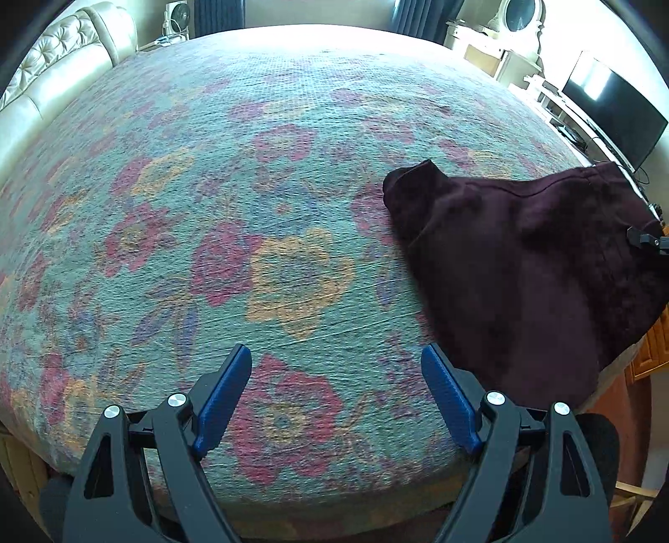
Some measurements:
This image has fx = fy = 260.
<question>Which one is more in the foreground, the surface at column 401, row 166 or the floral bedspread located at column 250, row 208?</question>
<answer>floral bedspread located at column 250, row 208</answer>
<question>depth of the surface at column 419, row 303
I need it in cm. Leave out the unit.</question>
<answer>16.8</answer>
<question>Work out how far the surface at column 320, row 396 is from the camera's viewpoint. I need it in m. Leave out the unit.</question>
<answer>0.135</answer>
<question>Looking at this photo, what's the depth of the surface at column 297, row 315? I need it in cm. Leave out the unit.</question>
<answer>15.5</answer>
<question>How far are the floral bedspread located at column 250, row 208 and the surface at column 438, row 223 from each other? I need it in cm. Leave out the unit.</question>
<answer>14.5</answer>
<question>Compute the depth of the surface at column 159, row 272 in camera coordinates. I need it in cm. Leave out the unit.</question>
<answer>15.4</answer>
